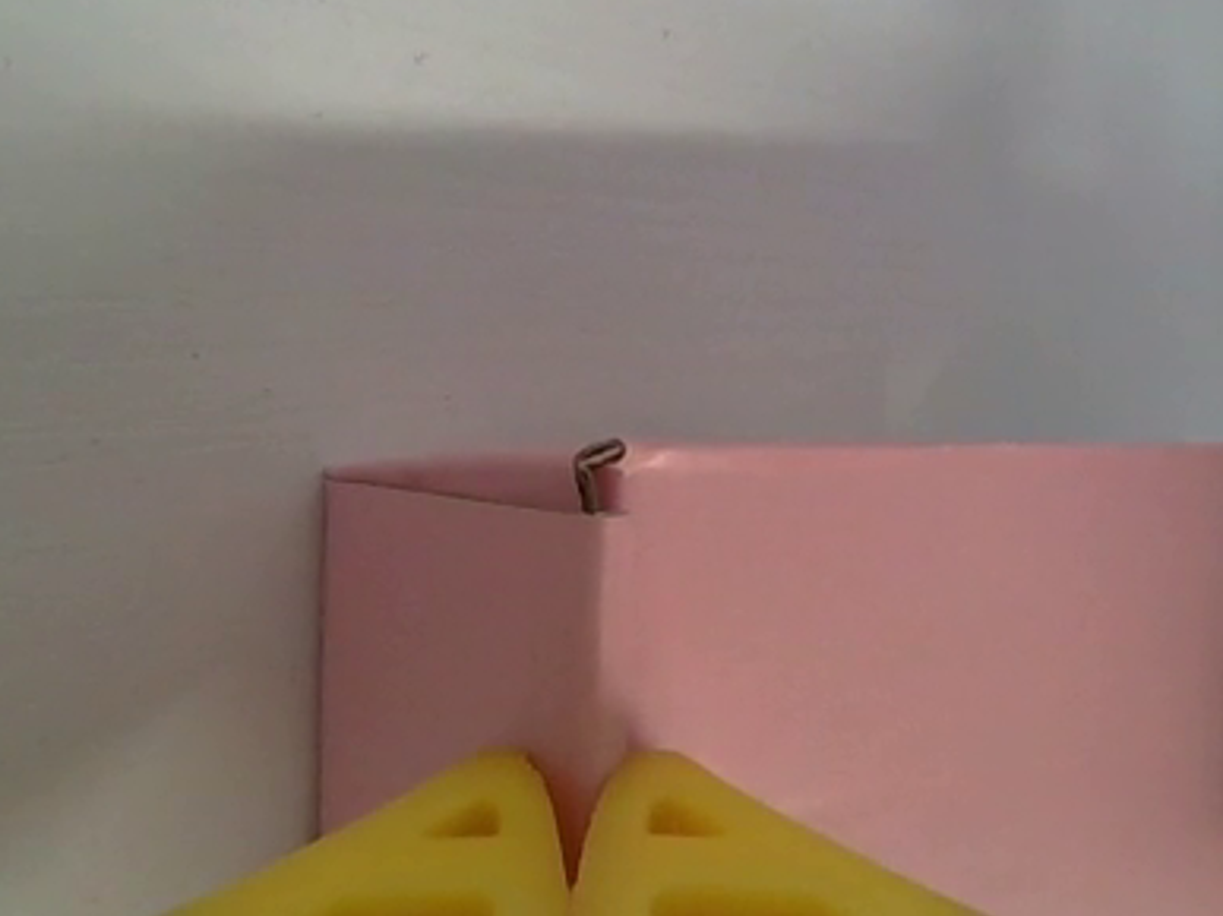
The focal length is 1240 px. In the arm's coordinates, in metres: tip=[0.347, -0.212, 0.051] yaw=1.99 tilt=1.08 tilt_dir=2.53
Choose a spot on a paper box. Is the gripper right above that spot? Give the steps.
Paper box: pixel (959, 715)
Spot straight below the gripper: (231, 744)
Gap right in the image ~ 0.049 m
Gap up in the image ~ 0.000 m
Image right, in the arm's axes = (cos(yaw), sin(yaw)) = (cos(1.99), sin(1.99)) = (-0.407, 0.913)
Image up, in the arm's axes = (-sin(yaw), cos(yaw)) = (-0.913, -0.407)
Move = gap right * image right + gap up * image up = 0.049 * (-0.407, 0.913) + 0.000 * (-0.913, -0.407) = (-0.020, 0.045) m
Target = tip + move = (0.347, -0.212) + (-0.020, 0.045) = (0.327, -0.167) m
Length of the move = sqrt((-0.020)**2 + 0.045**2) = 0.049 m
Lined up (within 0.02 m)? 0.049 >= 0.02, so no
